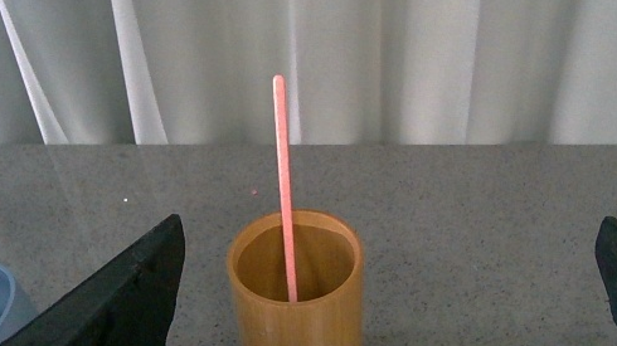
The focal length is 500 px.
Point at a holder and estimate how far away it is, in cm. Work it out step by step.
Pixel: (297, 337)
Edge pixels: (236, 311), (360, 311)
Span in the image = 360 - 236 = 124 px
True span ≈ 7.3 cm
Distance = focal length * true span / span in the image = 500 * 7.3 / 124 = 29.4 cm
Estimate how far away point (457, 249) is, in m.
0.48
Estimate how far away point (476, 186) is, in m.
0.56
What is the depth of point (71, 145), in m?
0.65
